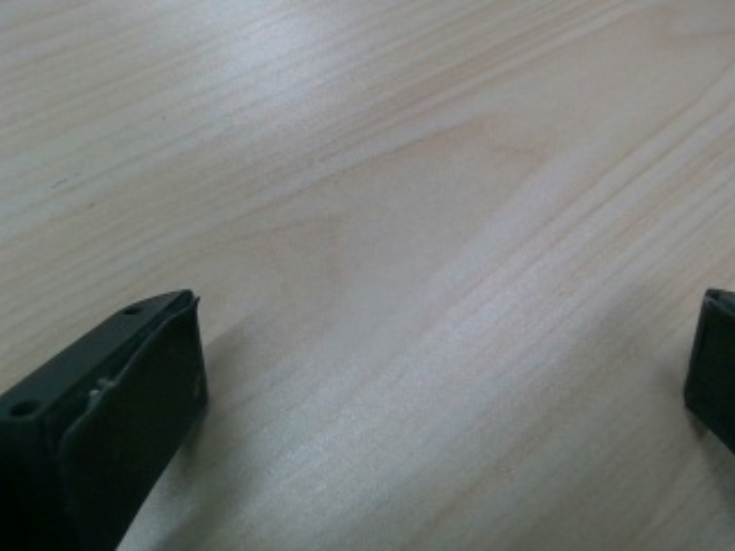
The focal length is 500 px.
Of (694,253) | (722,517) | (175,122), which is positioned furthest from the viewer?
(175,122)

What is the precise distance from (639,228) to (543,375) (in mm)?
44

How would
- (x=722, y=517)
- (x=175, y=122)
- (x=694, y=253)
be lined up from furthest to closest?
(x=175, y=122), (x=694, y=253), (x=722, y=517)

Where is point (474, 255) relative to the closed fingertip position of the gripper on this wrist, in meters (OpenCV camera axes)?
(0.009, -0.012, 0.001)

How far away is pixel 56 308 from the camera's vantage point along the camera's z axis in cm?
11.3

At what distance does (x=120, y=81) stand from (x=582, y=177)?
0.13m

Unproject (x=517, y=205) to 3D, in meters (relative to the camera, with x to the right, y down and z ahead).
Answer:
(0.037, -0.017, 0.119)

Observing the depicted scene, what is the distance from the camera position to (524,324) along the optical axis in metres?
0.11

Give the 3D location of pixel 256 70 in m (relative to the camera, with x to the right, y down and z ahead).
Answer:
(-0.031, -0.058, 0.141)

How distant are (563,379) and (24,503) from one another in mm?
90

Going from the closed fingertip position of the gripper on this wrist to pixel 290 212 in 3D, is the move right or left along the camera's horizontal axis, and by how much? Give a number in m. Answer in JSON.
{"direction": "left", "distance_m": 0.034}

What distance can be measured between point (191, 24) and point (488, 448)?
14.3cm

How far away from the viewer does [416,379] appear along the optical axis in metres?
0.10

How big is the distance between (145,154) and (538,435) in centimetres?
11.5

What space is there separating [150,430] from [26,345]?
5.7cm

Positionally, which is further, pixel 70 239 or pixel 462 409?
pixel 70 239

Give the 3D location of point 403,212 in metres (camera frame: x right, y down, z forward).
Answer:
(0.009, -0.015, 0.120)

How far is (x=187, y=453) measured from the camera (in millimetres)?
99

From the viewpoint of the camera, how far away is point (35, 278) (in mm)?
117

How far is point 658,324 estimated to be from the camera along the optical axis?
4.13 inches

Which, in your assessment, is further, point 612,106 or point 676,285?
point 612,106

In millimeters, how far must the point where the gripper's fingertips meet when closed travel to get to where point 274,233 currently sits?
42

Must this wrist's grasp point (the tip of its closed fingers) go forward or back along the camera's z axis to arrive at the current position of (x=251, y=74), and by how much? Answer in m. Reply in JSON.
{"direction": "forward", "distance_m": 0.028}

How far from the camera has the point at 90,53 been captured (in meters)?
0.15

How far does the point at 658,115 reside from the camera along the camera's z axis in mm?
128

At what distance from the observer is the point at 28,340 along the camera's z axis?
111mm

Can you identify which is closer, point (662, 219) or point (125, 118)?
point (662, 219)
